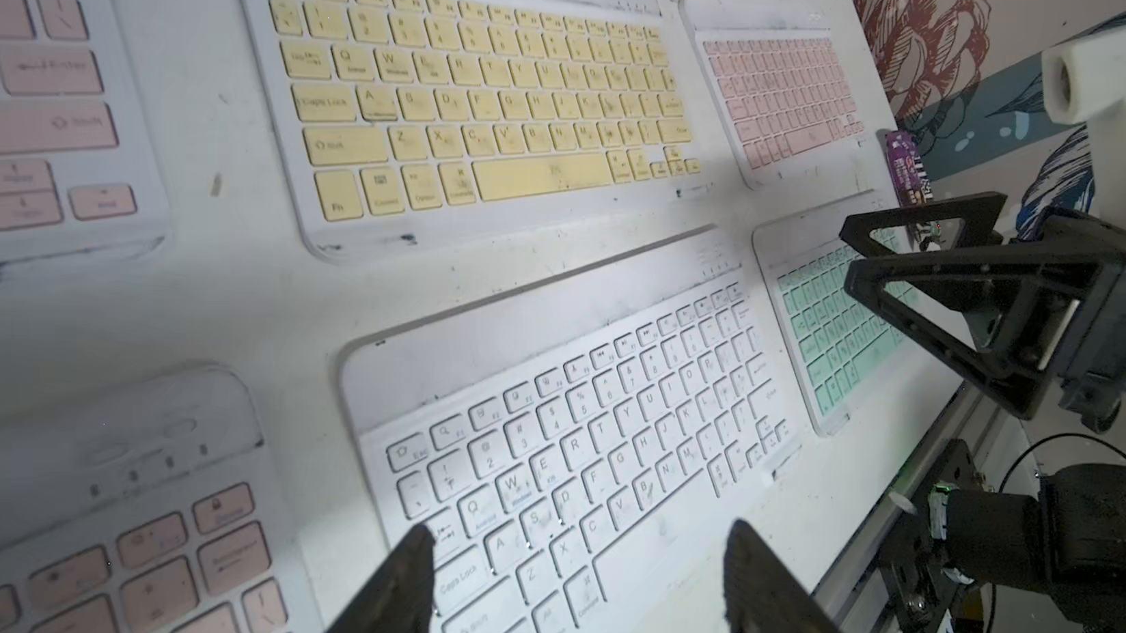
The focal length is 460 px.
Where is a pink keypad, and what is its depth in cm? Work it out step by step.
Pixel: (781, 80)
Edges: (766, 39), (806, 150)
Span in pixels = sqrt((806 - 766)^2 + (150 - 39)^2) = 118 px
Physical span: about 9.9 cm
Depth = focal length * physical span / span in pixels = 460 * 9.9 / 118 = 38.6 cm
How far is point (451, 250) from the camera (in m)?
0.20
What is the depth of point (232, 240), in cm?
15.9
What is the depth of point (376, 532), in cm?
16.3
